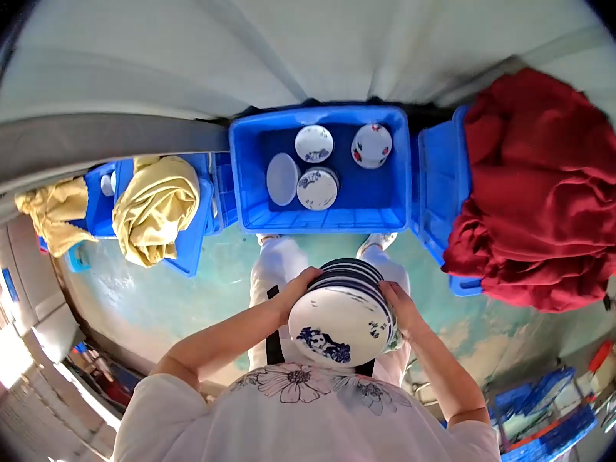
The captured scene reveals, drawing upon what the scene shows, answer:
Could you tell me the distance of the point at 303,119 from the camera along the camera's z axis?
0.842 metres

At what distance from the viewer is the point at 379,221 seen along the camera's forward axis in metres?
0.855

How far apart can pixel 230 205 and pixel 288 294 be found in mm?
641

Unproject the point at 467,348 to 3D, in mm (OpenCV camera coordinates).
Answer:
(1077, 785, 1181)

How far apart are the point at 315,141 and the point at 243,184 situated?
1.077 feet

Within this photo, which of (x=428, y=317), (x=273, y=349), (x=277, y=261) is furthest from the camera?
(x=428, y=317)

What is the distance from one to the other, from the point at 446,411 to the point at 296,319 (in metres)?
0.320

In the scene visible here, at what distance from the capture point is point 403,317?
338mm

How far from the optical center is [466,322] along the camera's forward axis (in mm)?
1120

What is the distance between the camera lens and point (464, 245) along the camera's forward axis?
43.1 centimetres

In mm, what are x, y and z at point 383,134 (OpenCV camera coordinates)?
(306, -395, 879)

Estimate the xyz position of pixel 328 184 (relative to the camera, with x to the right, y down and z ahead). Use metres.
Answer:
(0.075, -0.175, 0.874)

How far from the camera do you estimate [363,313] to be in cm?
33.0

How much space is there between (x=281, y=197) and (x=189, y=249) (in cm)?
44.1

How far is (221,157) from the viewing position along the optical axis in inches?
32.73

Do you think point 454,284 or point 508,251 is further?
point 454,284

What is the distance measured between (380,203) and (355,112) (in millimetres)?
394

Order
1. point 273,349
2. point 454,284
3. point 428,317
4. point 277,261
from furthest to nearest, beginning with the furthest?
point 428,317, point 277,261, point 454,284, point 273,349

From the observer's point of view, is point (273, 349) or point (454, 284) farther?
point (454, 284)

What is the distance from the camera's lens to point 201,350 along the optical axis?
11.41 inches

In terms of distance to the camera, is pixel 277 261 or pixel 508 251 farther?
pixel 277 261

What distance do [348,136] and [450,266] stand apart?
2.259 feet

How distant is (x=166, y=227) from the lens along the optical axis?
0.772m
